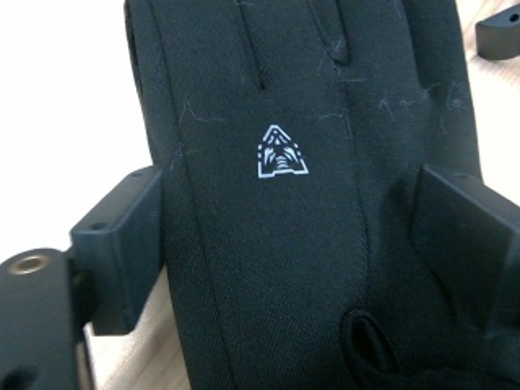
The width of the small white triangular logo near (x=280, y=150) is 12 mm.
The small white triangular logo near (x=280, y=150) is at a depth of 97 mm.
